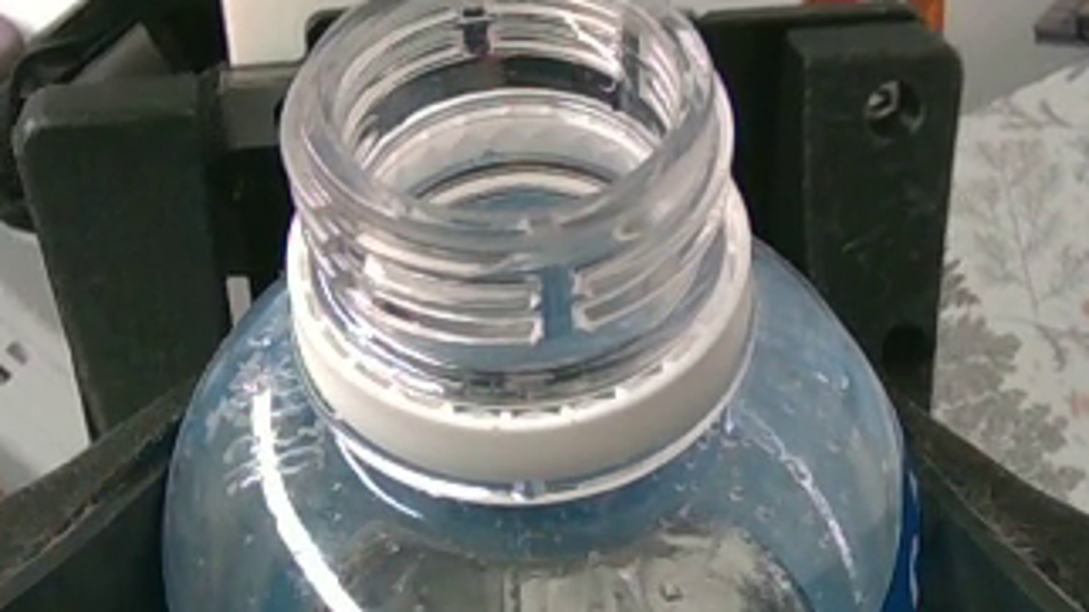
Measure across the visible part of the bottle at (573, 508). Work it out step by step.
Actual span ≈ 6.0 cm
Opposite edges: (167, 508), (914, 508)
Span in the image = 914 - 167 = 747 px
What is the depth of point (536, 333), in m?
0.082
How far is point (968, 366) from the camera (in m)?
0.694
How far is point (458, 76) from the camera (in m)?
0.093
